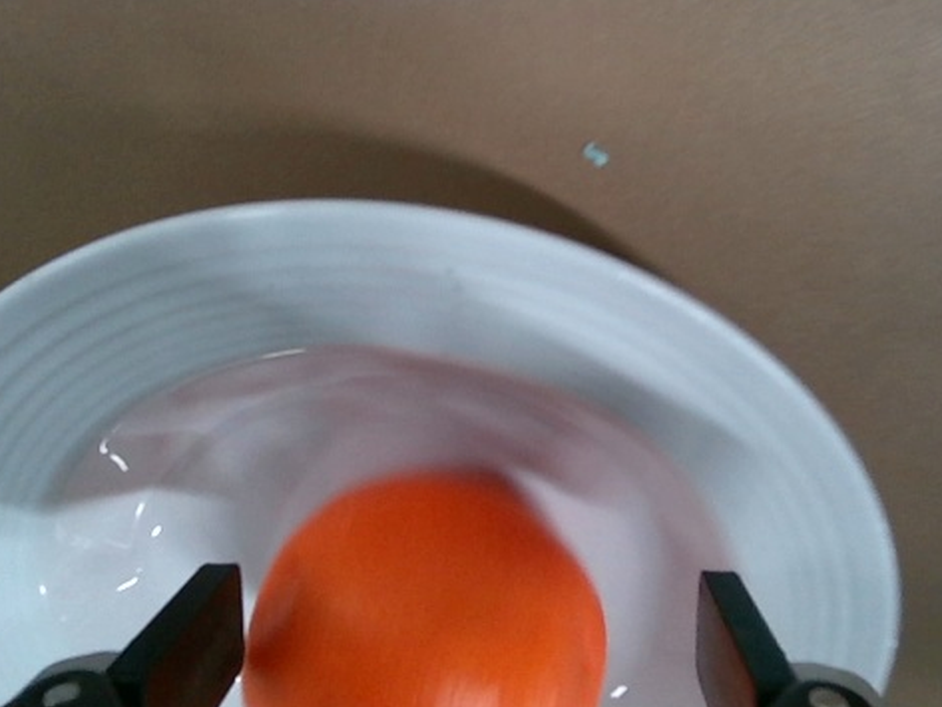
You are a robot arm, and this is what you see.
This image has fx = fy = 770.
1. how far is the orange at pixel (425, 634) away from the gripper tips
28 millimetres
